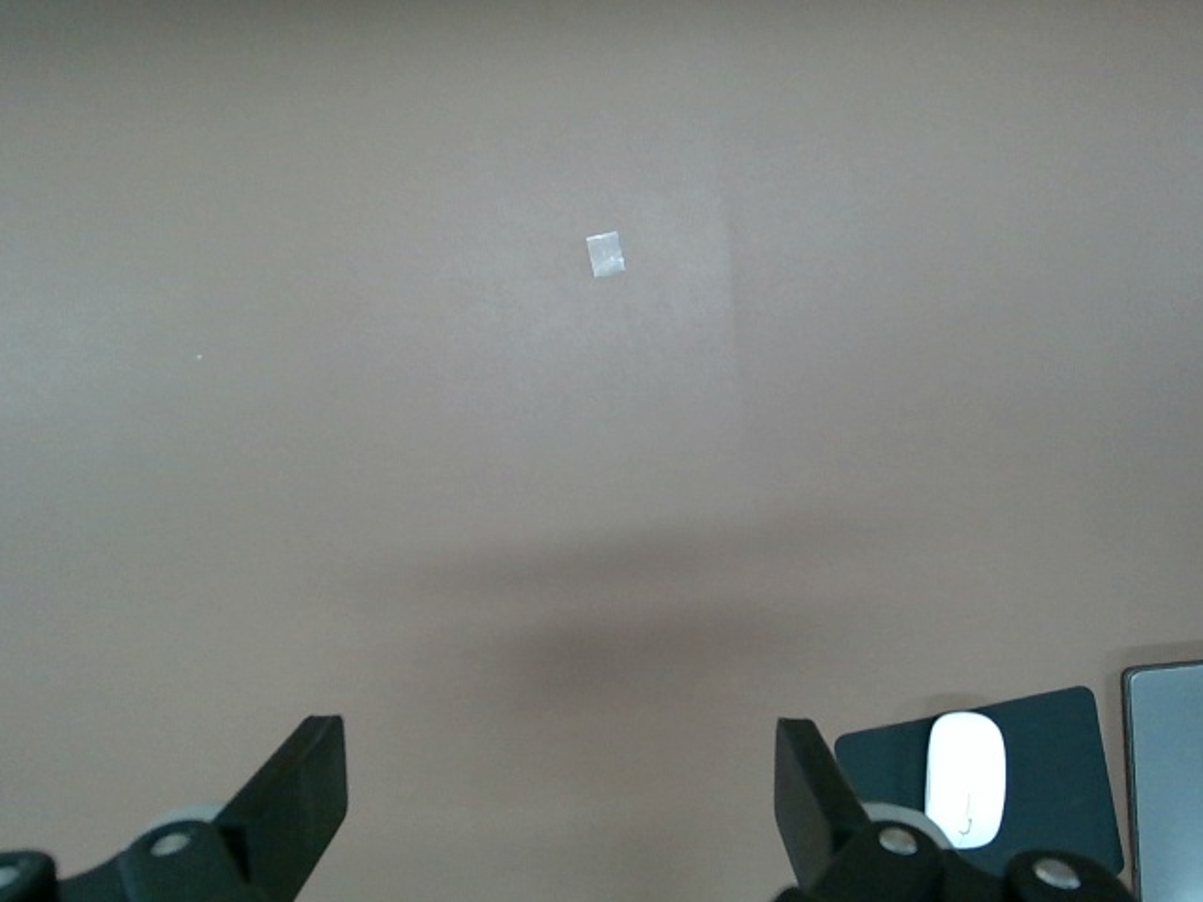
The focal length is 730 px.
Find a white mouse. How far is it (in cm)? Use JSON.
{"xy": [967, 752], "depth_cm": 55.8}
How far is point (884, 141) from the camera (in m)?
0.530
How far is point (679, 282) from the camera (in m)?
0.548
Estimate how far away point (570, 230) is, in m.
0.546
